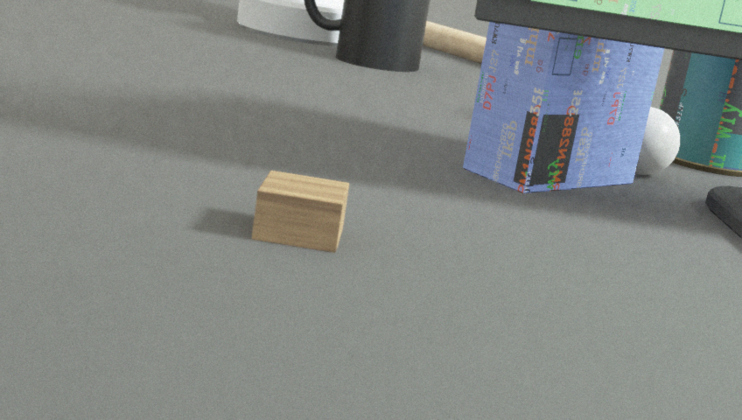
- the block near (300, 211) → the surface at (453, 339) length: 0.086 meters
- distance the surface at (292, 38) to the surface at (459, 110): 0.268 meters
- excess range of the surface at (292, 38) relative to the surface at (584, 269): 0.513 meters
- the surface at (727, 200) or the block near (300, 211) farther away: the surface at (727, 200)
- the surface at (453, 339) distance from lens: 0.306 meters
- the surface at (459, 110) observed depth: 0.691 meters
